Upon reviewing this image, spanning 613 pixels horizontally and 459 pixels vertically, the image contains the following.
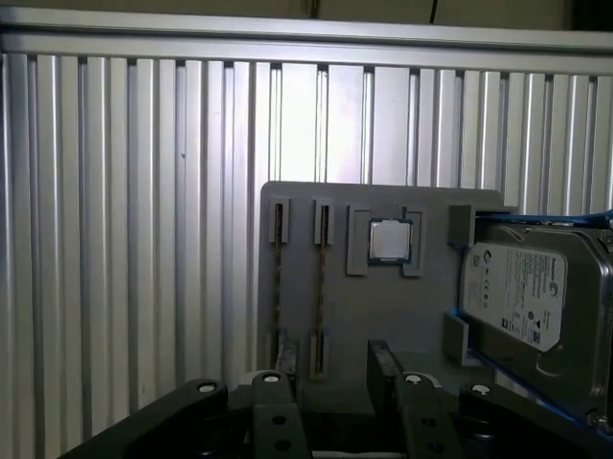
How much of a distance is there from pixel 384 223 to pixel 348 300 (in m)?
0.072

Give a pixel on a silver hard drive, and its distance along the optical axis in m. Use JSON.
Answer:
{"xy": [532, 307], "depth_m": 0.229}

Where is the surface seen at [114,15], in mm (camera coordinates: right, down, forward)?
(-157, -178, 305)

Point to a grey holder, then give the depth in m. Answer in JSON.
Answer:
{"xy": [384, 316], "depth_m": 0.323}

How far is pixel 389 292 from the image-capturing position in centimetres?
32.2

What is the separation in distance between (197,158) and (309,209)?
0.104 m

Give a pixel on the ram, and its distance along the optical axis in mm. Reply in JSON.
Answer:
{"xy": [320, 287], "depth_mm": 316}

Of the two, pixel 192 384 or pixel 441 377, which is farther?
pixel 441 377

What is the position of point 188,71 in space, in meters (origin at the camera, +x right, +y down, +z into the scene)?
(-0.099, -0.136, 0.313)

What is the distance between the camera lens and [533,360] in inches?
8.91

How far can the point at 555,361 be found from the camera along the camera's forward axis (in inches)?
8.23

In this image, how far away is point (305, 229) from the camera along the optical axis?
0.314 m

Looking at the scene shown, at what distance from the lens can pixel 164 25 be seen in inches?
12.09

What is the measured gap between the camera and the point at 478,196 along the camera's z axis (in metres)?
0.322

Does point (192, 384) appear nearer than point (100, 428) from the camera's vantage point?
Yes

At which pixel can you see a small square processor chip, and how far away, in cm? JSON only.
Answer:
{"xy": [390, 239], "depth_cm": 30.8}

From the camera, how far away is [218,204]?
32.0 centimetres

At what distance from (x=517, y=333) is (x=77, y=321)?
13.46 inches

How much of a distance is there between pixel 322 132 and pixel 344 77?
0.162ft

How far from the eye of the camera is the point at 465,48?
0.322m
